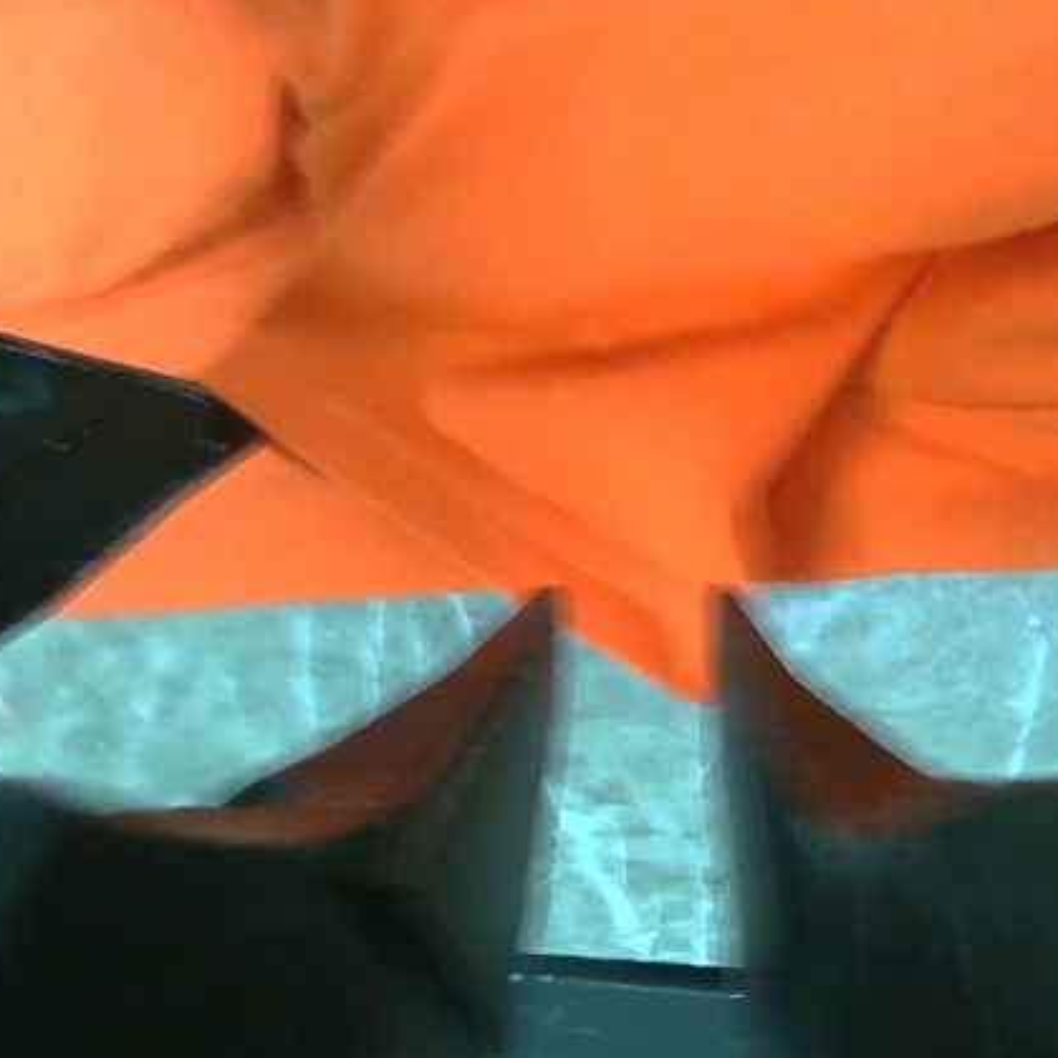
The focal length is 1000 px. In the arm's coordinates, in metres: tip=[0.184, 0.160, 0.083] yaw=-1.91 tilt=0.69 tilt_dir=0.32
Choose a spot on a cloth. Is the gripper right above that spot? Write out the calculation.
Cloth: pixel (640, 248)
Where the gripper would land: (791, 489)
Gap right in the image ≈ -0.030 m
Gap up in the image ≈ 0.048 m
Image right, in the arm's axes = (cos(yaw), sin(yaw)) = (cos(-1.91), sin(-1.91)) = (-0.333, -0.943)
Image up, in the arm's axes = (-sin(yaw), cos(yaw)) = (0.943, -0.333)
Move = gap right × image right + gap up × image up = -0.030 × (-0.333, -0.943) + 0.048 × (0.943, -0.333) = (0.055, 0.012) m
Goal = tip + move = (0.184, 0.160) + (0.055, 0.012) = (0.239, 0.172) m
Length of the move = √(0.055² + 0.012²) = 0.056 m
Lined up (within 0.02 m)? 0.056 ≥ 0.02, so no
